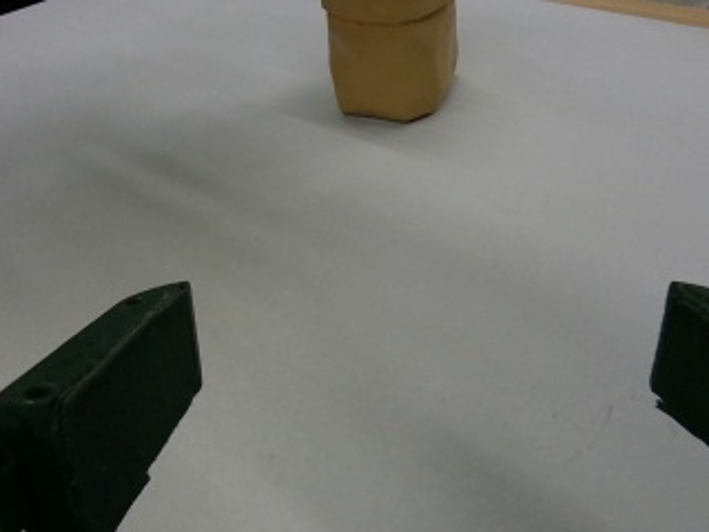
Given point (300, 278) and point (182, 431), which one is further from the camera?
point (300, 278)

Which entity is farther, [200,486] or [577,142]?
[577,142]

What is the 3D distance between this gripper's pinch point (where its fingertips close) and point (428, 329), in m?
0.065

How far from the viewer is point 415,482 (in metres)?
0.138

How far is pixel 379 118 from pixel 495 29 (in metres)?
0.148

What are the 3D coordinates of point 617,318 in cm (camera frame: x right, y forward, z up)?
(9.5, 16.8, -1.9)

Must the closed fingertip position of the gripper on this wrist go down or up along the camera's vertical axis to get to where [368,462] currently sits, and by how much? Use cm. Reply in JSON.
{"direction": "down", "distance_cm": 5.0}

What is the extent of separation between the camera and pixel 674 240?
19.0 cm

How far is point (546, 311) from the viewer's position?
173 millimetres

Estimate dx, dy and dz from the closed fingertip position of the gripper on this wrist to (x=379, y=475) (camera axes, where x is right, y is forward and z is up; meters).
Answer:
(-0.007, 0.029, -0.053)

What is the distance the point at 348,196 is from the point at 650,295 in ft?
0.444

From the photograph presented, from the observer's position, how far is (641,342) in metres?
0.160

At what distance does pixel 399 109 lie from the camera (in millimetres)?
264

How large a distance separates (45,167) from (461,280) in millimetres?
243

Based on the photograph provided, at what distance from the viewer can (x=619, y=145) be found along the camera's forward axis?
0.238m

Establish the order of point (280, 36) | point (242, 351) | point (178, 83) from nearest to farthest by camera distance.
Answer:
point (242, 351) < point (178, 83) < point (280, 36)

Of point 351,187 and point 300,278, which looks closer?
point 300,278

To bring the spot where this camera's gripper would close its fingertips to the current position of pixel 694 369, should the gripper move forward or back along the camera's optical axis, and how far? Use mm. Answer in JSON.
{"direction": "back", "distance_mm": 33}

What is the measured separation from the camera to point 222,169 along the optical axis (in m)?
0.259

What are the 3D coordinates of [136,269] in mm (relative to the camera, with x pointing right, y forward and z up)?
(-94, 213, -1)

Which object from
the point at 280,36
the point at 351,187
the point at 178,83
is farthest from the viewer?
the point at 280,36

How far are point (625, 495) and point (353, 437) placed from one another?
79mm

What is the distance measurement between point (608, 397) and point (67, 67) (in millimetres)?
424

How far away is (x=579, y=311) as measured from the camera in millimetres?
172

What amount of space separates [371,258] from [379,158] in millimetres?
72

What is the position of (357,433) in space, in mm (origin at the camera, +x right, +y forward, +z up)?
(1, 150, -52)

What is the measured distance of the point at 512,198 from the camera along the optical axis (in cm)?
21.8
